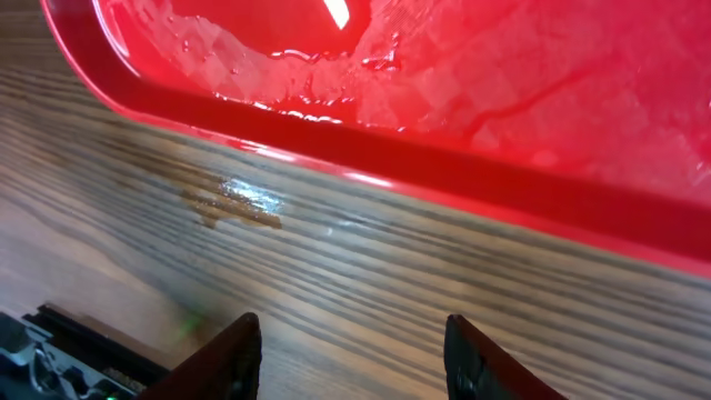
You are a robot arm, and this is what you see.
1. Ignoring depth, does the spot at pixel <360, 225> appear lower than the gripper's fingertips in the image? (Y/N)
N.
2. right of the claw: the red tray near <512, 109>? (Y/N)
Y.
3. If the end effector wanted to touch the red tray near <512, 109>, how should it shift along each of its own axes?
5.2 cm right; 4.9 cm up; 4.6 cm forward.
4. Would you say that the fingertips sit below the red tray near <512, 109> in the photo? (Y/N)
Y.
